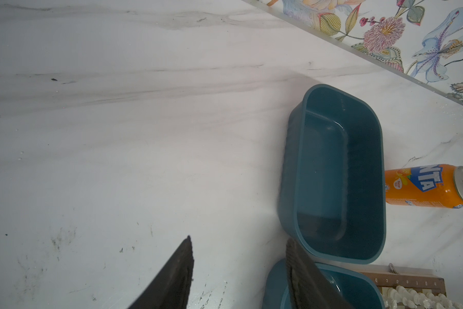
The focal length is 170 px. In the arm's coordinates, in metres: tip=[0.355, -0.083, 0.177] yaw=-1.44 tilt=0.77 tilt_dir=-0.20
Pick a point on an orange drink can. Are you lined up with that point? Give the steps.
Orange drink can: at (423, 187)
Spot straight below the gripper: (203, 217)
Gap right in the picture ≈ 0.347 m
Gap up in the picture ≈ 0.039 m
Picture right, in the arm's axes = (cos(yaw), sin(yaw)) = (cos(-1.44), sin(-1.44)) = (0.130, -0.991)
Picture up, in the arm's axes = (-sin(yaw), cos(yaw)) = (0.991, 0.130)
Move = gap right · picture right + gap up · picture up = 0.347 · (0.130, -0.991) + 0.039 · (0.991, 0.130) = (0.084, -0.339) m
Target = tip + move = (0.355, -0.083) + (0.084, -0.339) = (0.439, -0.422) m
Distance to move = √(0.084² + (-0.339)²) = 0.349 m
Lined up (within 0.02 m)? 0.349 ≥ 0.02, so no
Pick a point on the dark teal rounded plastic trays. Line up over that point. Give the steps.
Dark teal rounded plastic trays: at (364, 187)
Spot straight below the gripper: (203, 217)
Gap right in the picture ≈ 0.275 m
Gap up in the picture ≈ 0.041 m
Picture right, in the arm's axes = (cos(yaw), sin(yaw)) = (cos(-1.44), sin(-1.44)) = (0.130, -0.991)
Picture up, in the arm's axes = (-sin(yaw), cos(yaw)) = (0.991, 0.130)
Move = gap right · picture right + gap up · picture up = 0.275 · (0.130, -0.991) + 0.041 · (0.991, 0.130) = (0.076, -0.267) m
Target = tip + move = (0.355, -0.083) + (0.076, -0.267) = (0.431, -0.350) m
Distance to move = √(0.076² + (-0.267)²) = 0.278 m
Lined up already (within 0.02 m)? 0.278 ≥ 0.02, so no
